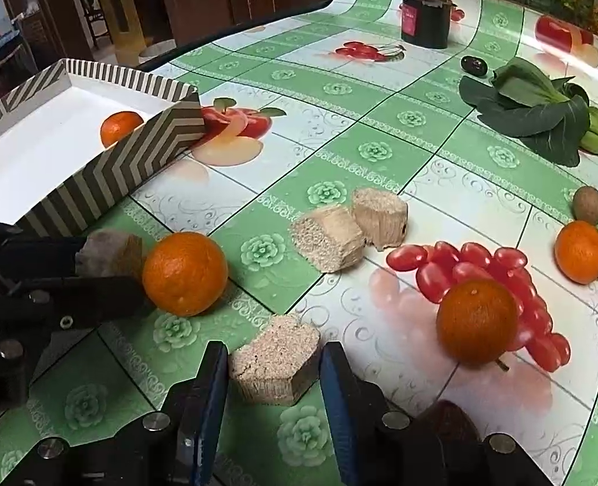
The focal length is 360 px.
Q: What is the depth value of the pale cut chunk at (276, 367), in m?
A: 0.108
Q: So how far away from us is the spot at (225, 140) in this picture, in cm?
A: 22.8
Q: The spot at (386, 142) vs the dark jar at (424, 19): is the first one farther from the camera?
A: No
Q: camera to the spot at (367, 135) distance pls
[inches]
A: 8.7
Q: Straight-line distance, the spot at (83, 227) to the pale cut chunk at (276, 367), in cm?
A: 14.3
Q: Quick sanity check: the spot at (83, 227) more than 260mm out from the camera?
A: No
